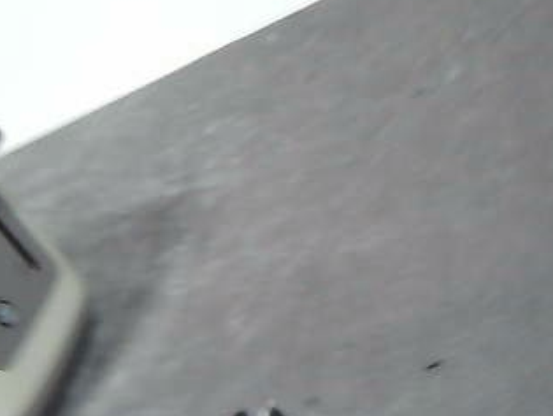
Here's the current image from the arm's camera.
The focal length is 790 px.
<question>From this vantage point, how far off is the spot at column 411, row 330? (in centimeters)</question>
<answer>33.0 centimeters.</answer>
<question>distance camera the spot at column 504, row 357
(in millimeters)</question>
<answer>293 millimeters.</answer>
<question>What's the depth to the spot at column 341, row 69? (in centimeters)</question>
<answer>60.7 centimeters.</answer>
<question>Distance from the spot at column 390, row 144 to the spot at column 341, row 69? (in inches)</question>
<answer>6.0 inches.</answer>
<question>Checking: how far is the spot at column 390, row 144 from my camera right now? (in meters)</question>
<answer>0.472 meters.</answer>
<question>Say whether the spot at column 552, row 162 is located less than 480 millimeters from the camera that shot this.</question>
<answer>Yes.</answer>
